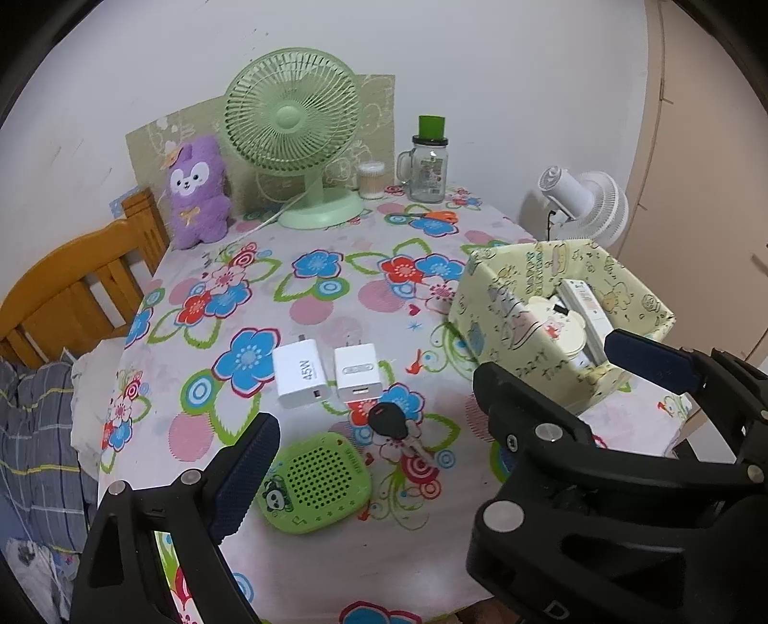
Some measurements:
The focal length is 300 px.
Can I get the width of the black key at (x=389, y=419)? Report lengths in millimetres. I'd put it at 33 millimetres.
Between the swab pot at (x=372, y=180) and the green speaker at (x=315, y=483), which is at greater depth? Probably the swab pot.
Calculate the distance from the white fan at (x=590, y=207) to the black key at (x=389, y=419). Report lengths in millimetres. It's about 817 millimetres.
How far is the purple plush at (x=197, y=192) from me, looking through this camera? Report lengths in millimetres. 420 millimetres, roughly.
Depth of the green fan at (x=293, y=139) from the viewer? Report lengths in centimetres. 34.2 centimetres.
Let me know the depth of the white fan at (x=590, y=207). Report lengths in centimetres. It's roughly 63.3 centimetres from the lens.
